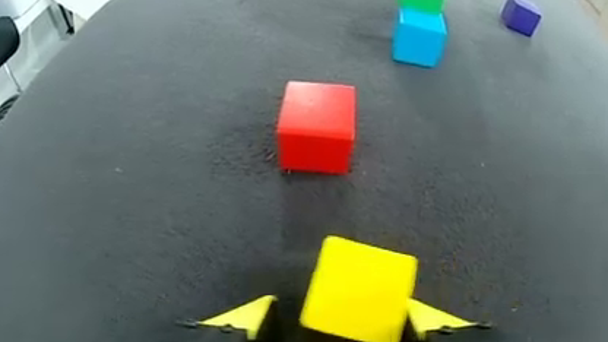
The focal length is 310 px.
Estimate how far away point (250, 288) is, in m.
0.117
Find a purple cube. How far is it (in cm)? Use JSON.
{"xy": [521, 16], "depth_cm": 23.0}
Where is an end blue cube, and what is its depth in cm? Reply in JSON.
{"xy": [420, 35], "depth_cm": 17.2}
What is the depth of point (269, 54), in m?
0.187
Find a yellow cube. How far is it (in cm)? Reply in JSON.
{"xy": [361, 287], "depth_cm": 9.2}
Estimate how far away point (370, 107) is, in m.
0.170
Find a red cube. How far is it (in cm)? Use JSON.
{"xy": [316, 130], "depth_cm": 12.1}
